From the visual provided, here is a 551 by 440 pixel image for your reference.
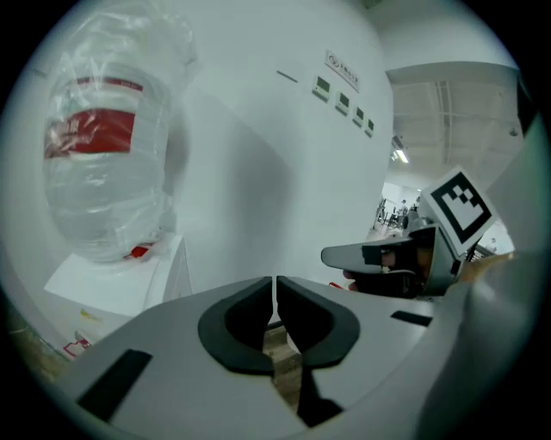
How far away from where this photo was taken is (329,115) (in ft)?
1.311

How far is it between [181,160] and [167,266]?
25.9 cm

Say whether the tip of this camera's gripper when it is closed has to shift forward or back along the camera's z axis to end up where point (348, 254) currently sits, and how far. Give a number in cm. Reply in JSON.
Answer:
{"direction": "forward", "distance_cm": 2.2}

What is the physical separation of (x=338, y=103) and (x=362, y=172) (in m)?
0.361

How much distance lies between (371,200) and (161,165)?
0.983m

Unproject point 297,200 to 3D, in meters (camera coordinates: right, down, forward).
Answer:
(0.082, -0.063, 0.469)

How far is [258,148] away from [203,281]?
49.7 cm

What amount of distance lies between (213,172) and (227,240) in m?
0.215

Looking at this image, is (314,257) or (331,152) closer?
(331,152)

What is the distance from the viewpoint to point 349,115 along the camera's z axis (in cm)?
43.5

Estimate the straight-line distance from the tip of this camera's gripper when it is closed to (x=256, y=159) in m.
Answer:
0.342

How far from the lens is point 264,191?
404 millimetres

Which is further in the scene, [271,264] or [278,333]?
[278,333]

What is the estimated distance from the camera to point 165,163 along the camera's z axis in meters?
0.262

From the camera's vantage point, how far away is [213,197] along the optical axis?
1.134ft

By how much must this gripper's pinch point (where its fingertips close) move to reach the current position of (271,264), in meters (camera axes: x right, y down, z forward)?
(-0.023, 0.141, 0.413)

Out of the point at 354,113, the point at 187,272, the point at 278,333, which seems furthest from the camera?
the point at 278,333

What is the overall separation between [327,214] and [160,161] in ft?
1.951

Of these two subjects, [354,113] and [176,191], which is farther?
[354,113]

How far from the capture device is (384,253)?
106 mm

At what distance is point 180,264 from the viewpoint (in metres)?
0.291

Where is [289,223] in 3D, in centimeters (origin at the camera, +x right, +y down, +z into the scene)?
(5.5, 2.3, 49.1)

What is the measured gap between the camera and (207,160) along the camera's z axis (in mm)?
305

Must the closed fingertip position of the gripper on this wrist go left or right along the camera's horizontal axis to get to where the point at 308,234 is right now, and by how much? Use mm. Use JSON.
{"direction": "right", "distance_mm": 138}

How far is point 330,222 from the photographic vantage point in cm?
59.3

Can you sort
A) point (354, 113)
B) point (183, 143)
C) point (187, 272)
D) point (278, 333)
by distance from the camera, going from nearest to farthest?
point (183, 143) → point (187, 272) → point (354, 113) → point (278, 333)

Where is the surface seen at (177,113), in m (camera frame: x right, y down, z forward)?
(-0.245, -0.265, 0.226)
